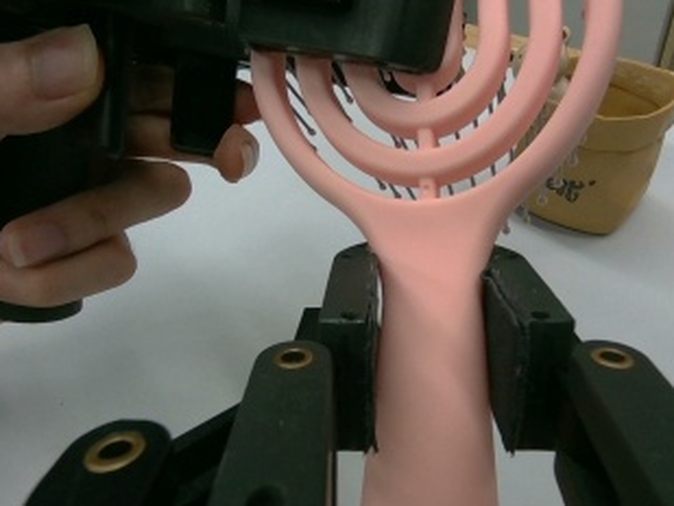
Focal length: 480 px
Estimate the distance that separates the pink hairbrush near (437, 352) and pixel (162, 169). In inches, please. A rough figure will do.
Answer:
I get 5 in.
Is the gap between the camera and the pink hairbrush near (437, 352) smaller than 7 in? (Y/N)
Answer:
Y
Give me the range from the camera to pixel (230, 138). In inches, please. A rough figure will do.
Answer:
It's 7 in away.
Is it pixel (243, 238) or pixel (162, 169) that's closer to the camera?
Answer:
Pixel (162, 169) is closer.
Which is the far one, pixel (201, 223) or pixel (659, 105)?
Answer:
Pixel (201, 223) lies farther out.
